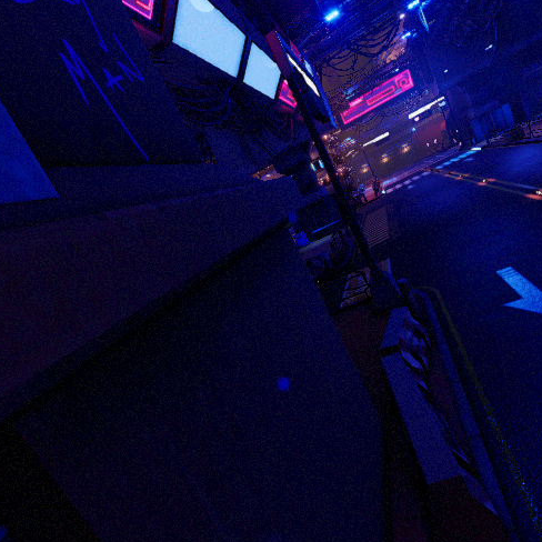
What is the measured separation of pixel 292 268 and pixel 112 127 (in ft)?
7.52

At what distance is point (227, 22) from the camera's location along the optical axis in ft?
37.6

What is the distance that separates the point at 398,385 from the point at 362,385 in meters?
0.60

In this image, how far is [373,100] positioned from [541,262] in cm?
6125

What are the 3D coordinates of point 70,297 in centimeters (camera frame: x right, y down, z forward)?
(-68, 9, 125)

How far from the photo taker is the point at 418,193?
27971 millimetres

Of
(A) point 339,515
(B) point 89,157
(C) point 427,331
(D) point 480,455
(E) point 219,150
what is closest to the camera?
(B) point 89,157

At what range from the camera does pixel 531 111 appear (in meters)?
39.4

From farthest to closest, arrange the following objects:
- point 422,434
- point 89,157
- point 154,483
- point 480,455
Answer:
point 480,455 > point 422,434 > point 89,157 > point 154,483

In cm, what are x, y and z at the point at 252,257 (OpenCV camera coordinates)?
(-17, -12, 340)

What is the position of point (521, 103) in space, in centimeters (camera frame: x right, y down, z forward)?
(2834, -1875, 3971)

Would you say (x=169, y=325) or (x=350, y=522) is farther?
(x=350, y=522)

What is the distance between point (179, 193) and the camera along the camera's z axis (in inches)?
109

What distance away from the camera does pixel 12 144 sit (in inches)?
71.9

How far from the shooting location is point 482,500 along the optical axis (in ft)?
10.0

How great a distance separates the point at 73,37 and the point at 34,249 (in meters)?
2.74

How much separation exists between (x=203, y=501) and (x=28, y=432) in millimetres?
930

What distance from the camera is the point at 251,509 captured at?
6.59ft

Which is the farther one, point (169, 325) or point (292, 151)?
point (292, 151)

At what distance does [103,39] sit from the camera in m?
3.47

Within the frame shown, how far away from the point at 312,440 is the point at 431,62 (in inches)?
1911

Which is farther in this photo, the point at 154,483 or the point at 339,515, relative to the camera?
the point at 339,515

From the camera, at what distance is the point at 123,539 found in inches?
52.9
